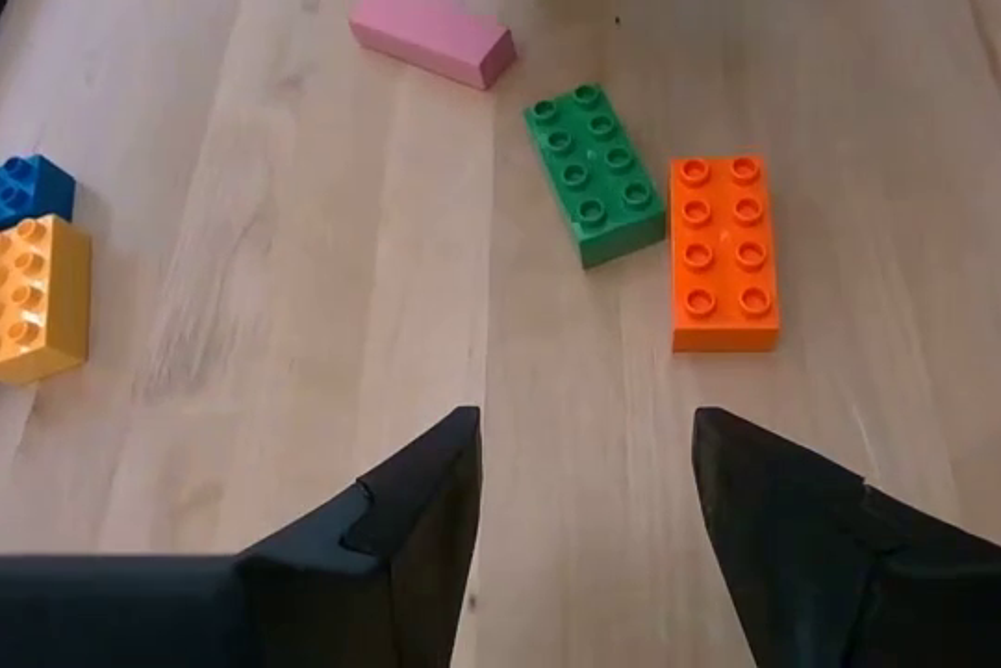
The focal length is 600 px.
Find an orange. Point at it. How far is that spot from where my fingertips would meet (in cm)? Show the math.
Where the fingertips would meet: pixel (586, 445), depth: about 11.0 cm
Orange: pixel (723, 251), depth: about 19.0 cm
Forward = object depth - fingertip depth = 19.0 - 11.0 = 8.0 cm
Right of the fingertips: about 5.1 cm
Down from the fingertips: about -4.7 cm
Straight-line distance = sqrt(forward^2 + right^2 + down^2) = sqrt(8.0^2 + 5.1^2 + (-4.7)^2) = 10.6 cm
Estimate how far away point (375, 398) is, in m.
0.213
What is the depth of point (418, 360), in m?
0.215
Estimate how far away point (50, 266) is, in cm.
23.9
